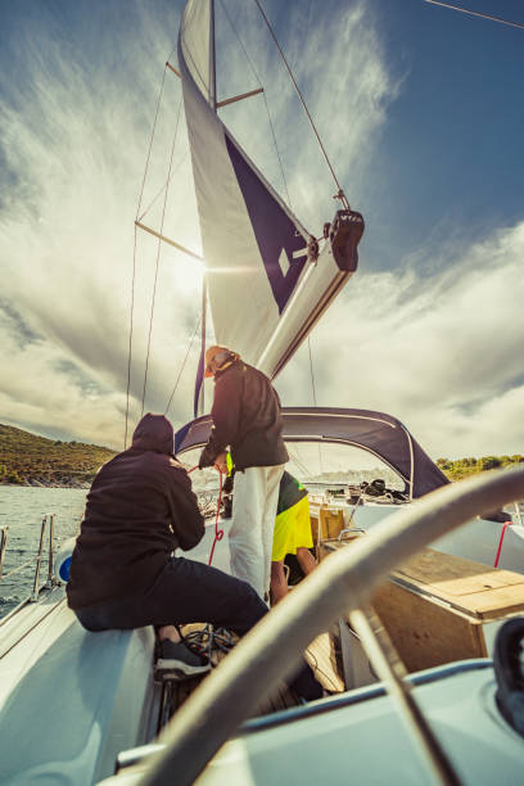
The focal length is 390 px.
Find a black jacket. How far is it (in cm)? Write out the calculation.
Pixel: (134, 519)
Edges: (95, 604), (172, 429)
Apparent span = √((172 − 95)² + (604 − 429)²) = 191 px
Real span ≈ 79.6 cm
Depth = focal length × real span / apparent span = 390 × 79.6 / 191 = 162.5 cm
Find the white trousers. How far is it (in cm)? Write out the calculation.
Pixel: (254, 524)
Edges: (258, 466), (261, 597)
Apparent span = √((261 − 258)² + (597 − 466)²) = 131 px
Real span ≈ 78.5 cm
Depth = focal length × real span / apparent span = 390 × 78.5 / 131 = 233.7 cm
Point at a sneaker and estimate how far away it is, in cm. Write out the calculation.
Pixel: (180, 659)
Edges: (158, 651), (209, 668)
Apparent span = √((209 − 158)² + (668 − 651)²) = 54 px
Real span ≈ 24.0 cm
Depth = focal length × real span / apparent span = 390 × 24.0 / 54 = 173.3 cm
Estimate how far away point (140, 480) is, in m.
1.676
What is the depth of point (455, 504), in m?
0.668
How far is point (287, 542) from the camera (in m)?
2.998
